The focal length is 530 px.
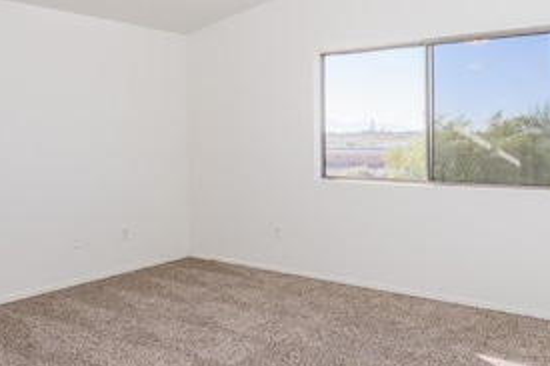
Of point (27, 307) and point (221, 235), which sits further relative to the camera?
point (221, 235)

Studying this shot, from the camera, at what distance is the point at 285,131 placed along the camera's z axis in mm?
4830

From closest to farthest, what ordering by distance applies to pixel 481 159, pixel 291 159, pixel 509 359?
pixel 509 359, pixel 481 159, pixel 291 159

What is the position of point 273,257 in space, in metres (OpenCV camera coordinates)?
(0.02, 0.66, 5.06)

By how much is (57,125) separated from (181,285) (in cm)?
169

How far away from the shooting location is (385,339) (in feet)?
10.8

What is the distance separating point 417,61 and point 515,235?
1.56m

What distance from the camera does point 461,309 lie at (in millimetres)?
3740

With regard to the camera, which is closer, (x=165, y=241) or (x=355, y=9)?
(x=355, y=9)

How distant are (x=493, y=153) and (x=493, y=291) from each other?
3.26ft

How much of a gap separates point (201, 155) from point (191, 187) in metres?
0.38

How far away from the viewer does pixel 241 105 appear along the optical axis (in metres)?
5.17

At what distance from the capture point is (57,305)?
4345mm

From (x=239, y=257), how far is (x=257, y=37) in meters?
2.12

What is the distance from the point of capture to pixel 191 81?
18.5ft

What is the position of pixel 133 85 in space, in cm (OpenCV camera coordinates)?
(-131, -96, 521)

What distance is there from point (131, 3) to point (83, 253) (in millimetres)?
2194

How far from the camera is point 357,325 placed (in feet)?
11.7

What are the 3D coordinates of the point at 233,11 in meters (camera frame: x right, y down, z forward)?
(-0.37, -1.65, 5.02)

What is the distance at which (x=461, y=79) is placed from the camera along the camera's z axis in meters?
3.89

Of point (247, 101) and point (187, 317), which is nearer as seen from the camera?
point (187, 317)

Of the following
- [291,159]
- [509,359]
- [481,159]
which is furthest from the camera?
[291,159]

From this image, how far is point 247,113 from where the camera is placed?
5.13 m
